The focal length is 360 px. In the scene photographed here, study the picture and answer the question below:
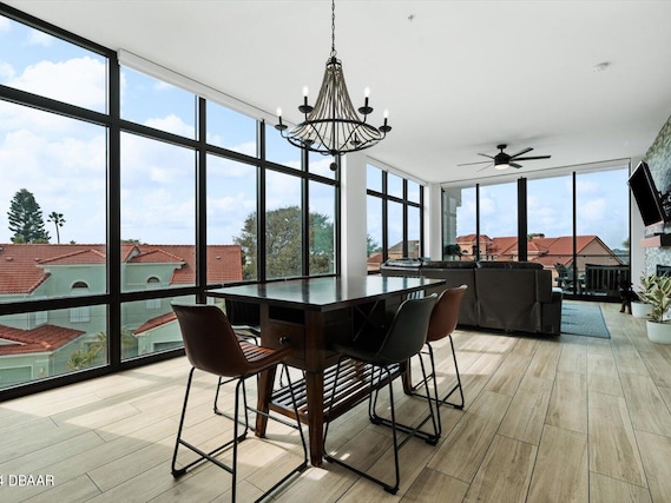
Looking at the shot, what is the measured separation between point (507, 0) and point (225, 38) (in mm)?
2208

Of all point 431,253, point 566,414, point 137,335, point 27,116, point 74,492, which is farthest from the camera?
point 431,253

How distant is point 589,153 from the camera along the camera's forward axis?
6.61 meters

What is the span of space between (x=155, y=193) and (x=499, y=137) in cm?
504

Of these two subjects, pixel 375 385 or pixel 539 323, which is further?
pixel 539 323

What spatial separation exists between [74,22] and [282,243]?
2.98 metres

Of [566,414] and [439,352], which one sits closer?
[566,414]

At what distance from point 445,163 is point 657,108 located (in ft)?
11.1

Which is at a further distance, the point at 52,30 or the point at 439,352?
the point at 439,352

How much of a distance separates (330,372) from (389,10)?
2747mm

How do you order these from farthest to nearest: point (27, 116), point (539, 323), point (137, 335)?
point (539, 323)
point (137, 335)
point (27, 116)

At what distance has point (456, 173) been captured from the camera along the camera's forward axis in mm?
8320

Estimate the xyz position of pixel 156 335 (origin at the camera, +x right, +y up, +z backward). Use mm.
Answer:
(-1776, -831, -3550)

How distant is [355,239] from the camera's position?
6.08m

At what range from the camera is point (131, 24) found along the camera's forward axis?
9.28 ft

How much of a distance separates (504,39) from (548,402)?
2919 mm

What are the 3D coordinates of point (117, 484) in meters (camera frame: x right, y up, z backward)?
(-1.02, -1.09, -1.67)

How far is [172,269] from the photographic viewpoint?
12.0ft

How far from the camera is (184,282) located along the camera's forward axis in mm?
3738

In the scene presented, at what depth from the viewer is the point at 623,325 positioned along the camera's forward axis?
492 centimetres

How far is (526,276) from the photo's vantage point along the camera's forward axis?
4.23 m

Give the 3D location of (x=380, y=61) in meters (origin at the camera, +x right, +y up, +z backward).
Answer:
(0.43, 1.80, -3.39)

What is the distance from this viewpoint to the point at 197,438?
2.06 meters
